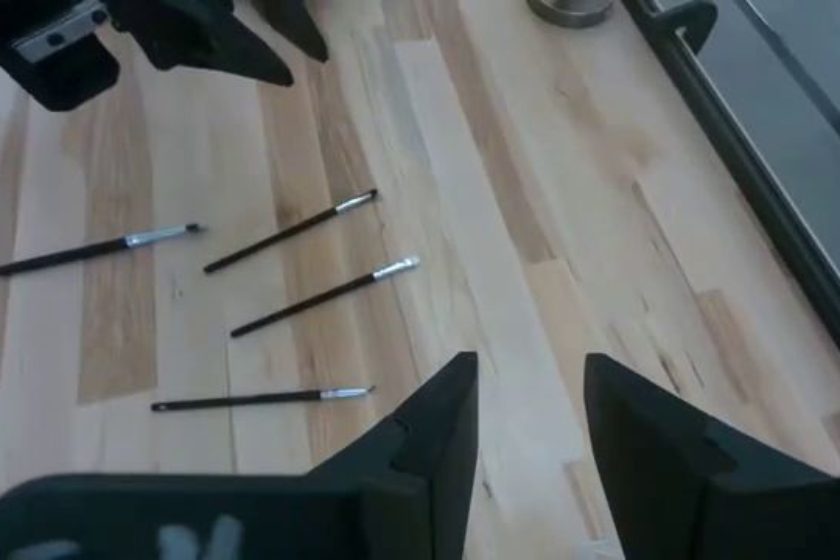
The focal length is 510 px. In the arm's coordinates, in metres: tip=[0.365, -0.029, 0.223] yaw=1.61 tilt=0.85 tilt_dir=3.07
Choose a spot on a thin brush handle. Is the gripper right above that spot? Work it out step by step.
Thin brush handle: at (72, 255)
Going straight down, the gripper lands at: (453, 483)
Error right in the picture ≈ -0.270 m
Error up in the picture ≈ 0.144 m
Picture right, in the arm's axes = (cos(yaw), sin(yaw)) = (cos(1.61), sin(1.61)) = (-0.039, 0.999)
Picture up, in the arm's axes = (-sin(yaw), cos(yaw)) = (-0.999, -0.039)
Move = error right * picture right + error up * picture up = -0.270 * (-0.039, 0.999) + 0.144 * (-0.999, -0.039) = (-0.133, -0.275) m
Goal = tip + move = (0.365, -0.029) + (-0.133, -0.275) = (0.232, -0.304) m
Length of the move = sqrt((-0.133)^2 + (-0.275)^2) = 0.305 m
Lined up (within 0.02 m)? 0.305 >= 0.02, so no
